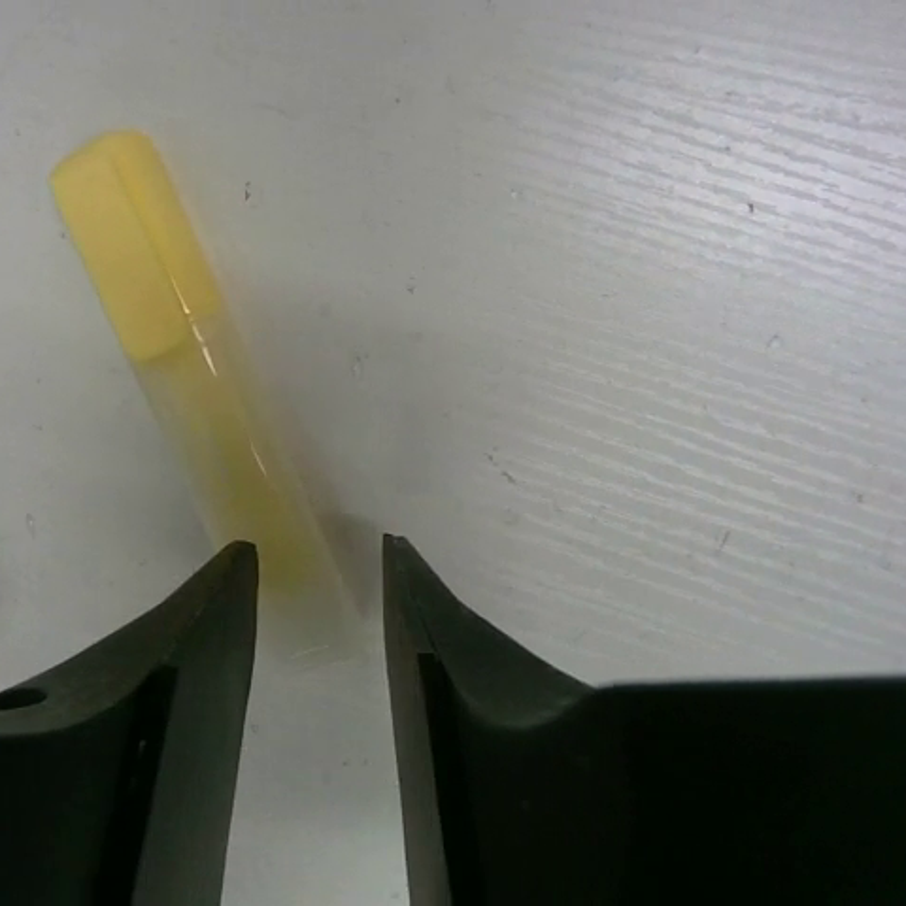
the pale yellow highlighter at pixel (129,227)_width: 22 millimeters
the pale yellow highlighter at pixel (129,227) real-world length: 121 millimeters
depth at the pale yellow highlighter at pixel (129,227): 151 millimeters
